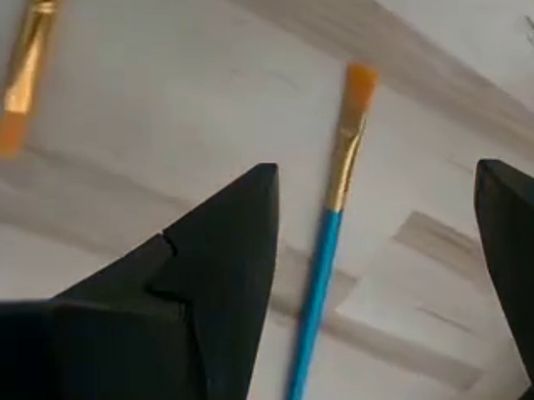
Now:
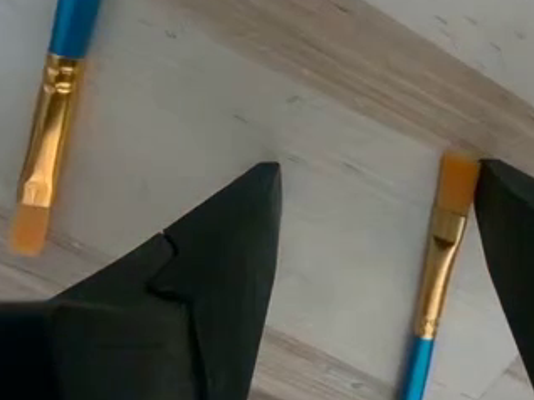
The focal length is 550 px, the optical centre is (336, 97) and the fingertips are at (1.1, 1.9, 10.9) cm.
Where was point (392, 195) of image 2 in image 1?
[309, 96]
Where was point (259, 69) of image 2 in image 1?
out of view
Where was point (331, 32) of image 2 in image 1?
out of view
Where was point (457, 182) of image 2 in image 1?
[359, 88]
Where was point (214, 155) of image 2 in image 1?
[170, 67]
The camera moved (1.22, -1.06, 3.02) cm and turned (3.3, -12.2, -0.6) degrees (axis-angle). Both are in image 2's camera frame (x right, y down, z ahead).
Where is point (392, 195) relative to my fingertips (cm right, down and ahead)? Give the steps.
Match in image 1: (309, 96)
Lens distortion: small
Corrected for the turn = (309, 96) rotated by (-3.3, 12.2, 0.6) degrees = (427, 128)
Shift in y = 128 - 195 = -67 px
Pixels from centre = 128 - 97 = 31 px
Depth = (focal length · move down - pixels from centre · move ahead) / shift = (550 · (-1.06) - 31 · 3.02) / (-67) = (-583 - 93.62) / (-67) = -676.62 / (-67) = 10.1 cm
Right of the camera = (x - centre x) · depth / focal length = (392 - 336) · 10.1 / 550 = 1.0 cm
Down from the camera = (y - centre y) · depth / focal length = (195 - 97) · 10.1 / 550 = 1.8 cm
Offset = (right, down, depth) - fingertips = (1.0, 1.8, 10.1) - (1.1, 1.9, 10.9) = (-0.1, -0.1, -0.8) cm
Between the fingers? yes
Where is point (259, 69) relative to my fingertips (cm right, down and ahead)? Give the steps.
Match in image 1: out of view, so can't triangulate
Depth by eye ≈ 9.7 cm
Right of the camera = (x - centre x) · depth / focal length = (259 - 336) · 9.7 / 550 = -1.4 cm
Down from the camera = (y - centre y) · depth / focal length = (69 - 97) · 9.7 / 550 = -0.5 cm
Offset = (right, down, depth) - fingertips = (-1.4, -0.5, 9.7) - (1.1, 1.9, 10.9) = (-2.5, -2.4, -1.2) cm
Between the fingers? no
